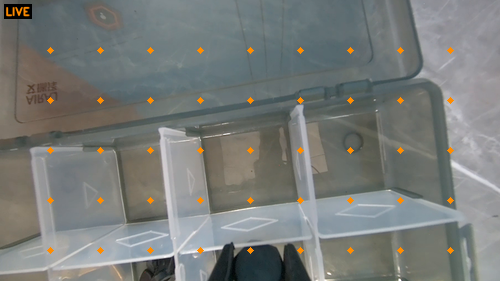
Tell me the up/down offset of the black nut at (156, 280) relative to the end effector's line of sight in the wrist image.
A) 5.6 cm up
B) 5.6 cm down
B) 5.6 cm down
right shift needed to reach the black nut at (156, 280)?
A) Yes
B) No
B) No
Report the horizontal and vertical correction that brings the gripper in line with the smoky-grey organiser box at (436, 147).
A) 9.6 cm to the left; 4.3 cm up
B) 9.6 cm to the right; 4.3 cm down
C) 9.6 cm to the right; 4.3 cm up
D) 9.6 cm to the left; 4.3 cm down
C) 9.6 cm to the right; 4.3 cm up
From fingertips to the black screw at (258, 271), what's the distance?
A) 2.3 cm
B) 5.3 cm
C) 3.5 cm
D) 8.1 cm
A) 2.3 cm
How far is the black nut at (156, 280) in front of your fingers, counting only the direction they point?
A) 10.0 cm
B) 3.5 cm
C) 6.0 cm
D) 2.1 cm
D) 2.1 cm
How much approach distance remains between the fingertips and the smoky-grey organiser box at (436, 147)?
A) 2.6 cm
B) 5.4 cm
A) 2.6 cm
